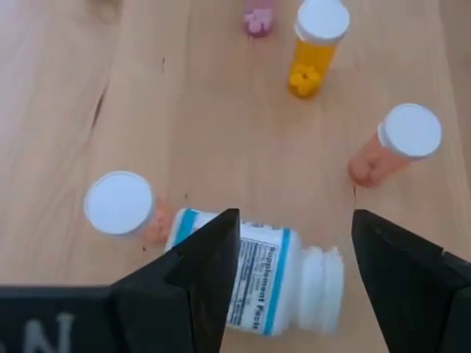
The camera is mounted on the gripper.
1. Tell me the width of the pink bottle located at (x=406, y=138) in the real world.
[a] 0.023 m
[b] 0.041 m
a
